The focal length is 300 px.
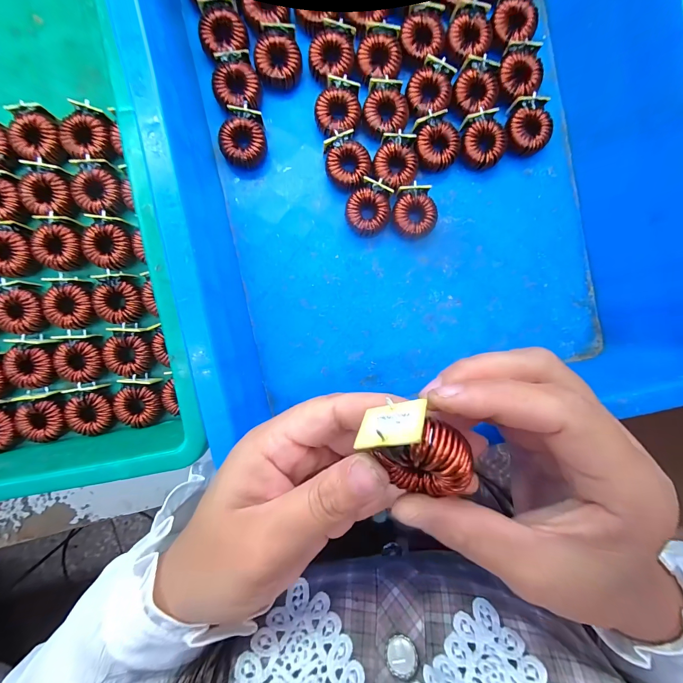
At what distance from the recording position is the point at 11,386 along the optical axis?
0.238 metres

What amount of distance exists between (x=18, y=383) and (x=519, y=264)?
1.389ft

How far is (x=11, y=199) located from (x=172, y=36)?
0.172 meters

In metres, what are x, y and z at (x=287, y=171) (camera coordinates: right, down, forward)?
(-0.046, -0.143, 0.252)

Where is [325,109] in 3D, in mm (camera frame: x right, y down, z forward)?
(-13, -184, 238)

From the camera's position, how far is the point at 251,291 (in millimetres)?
253

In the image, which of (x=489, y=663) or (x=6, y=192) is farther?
(x=6, y=192)

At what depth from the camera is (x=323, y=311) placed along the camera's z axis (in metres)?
0.260

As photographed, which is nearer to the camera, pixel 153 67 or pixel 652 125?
pixel 153 67

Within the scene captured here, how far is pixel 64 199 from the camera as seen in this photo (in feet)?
0.766

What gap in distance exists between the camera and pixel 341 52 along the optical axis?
0.237 m

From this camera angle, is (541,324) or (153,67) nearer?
(153,67)

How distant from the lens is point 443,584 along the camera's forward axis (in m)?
0.177

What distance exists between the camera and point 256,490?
123 mm

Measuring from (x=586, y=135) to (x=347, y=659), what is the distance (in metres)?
0.392

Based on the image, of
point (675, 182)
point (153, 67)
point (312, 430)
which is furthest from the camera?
point (675, 182)

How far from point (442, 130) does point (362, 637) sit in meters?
0.345

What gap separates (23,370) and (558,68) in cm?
50.3

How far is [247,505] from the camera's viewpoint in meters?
0.120

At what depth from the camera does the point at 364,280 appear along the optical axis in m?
0.261

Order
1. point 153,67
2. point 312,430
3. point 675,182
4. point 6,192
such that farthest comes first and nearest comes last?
point 6,192, point 675,182, point 153,67, point 312,430

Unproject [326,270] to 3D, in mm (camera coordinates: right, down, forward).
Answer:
(-13, -61, 258)

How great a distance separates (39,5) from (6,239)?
0.190 meters
